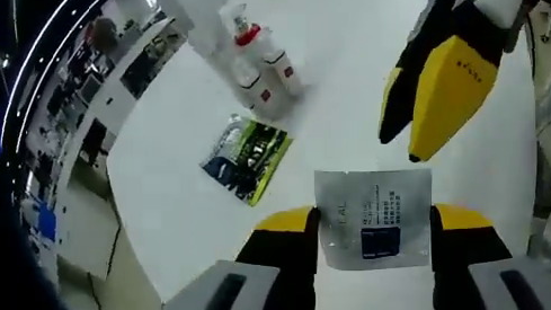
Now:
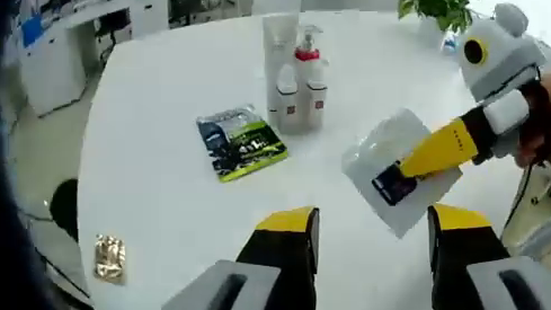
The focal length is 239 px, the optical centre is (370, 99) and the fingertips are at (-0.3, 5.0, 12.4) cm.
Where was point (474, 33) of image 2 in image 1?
out of view
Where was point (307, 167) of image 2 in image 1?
[316, 135]
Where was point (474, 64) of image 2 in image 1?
out of view
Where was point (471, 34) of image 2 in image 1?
out of view
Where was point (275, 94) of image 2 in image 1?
[242, 92]
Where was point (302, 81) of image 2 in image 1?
[259, 62]
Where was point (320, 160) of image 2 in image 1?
[324, 119]
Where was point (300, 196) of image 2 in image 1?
[324, 168]
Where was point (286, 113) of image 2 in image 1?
[264, 101]
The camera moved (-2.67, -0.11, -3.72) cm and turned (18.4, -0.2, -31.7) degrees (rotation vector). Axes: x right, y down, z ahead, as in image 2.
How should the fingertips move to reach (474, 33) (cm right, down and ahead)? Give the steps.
Same point in image 1: out of view, so can't triangulate
Depth by eye ≈ 19.4 cm
Right of the camera ≈ 9.4 cm
Down from the camera ≈ -6.0 cm
From the fingertips = (right, down, depth) − fingertips = (9.4, -6.0, 19.4) − (-0.3, 5.0, 12.4) = (9.7, -11.0, 7.0) cm
Would the fingertips close on that exact spot? no
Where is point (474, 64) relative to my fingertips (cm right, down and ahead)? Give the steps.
Same point in image 1: out of view, so can't triangulate
Depth by eye ≈ 20.4 cm
Right of the camera ≈ 9.7 cm
Down from the camera ≈ -3.2 cm
From the fingertips = (right, down, depth) − fingertips = (9.7, -3.2, 20.4) − (-0.3, 5.0, 12.4) = (10.0, -8.2, 8.0) cm
Would the fingertips close on that exact spot? no
